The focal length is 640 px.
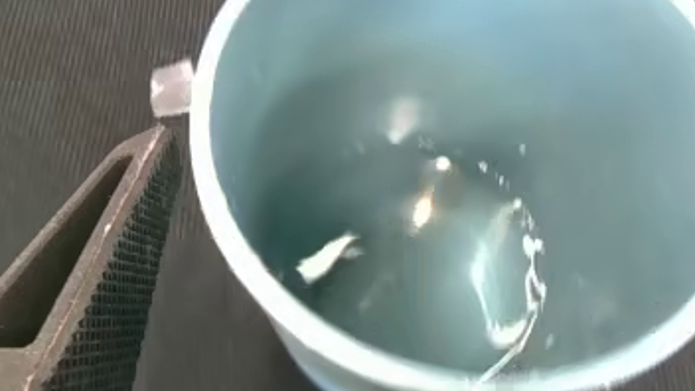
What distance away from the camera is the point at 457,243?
0.14 metres

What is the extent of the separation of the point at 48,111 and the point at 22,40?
0.089 ft

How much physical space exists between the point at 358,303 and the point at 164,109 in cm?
8.5

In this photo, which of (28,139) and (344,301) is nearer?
(344,301)

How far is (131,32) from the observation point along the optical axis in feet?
0.64

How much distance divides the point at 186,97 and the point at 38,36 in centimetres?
5.1

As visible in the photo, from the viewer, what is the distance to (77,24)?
19.4 centimetres

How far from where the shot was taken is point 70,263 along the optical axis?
0.307ft

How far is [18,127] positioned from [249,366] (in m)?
0.10

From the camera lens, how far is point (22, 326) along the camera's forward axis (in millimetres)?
85

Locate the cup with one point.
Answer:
[470,164]

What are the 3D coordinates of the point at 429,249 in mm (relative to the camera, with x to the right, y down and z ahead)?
(18, 12, 141)

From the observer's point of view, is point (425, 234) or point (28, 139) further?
point (28, 139)

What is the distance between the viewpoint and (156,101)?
0.607 feet

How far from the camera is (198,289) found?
0.17 m

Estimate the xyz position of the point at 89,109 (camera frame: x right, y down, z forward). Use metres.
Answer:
(-0.074, -0.025, 0.184)

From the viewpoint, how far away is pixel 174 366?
0.16 m
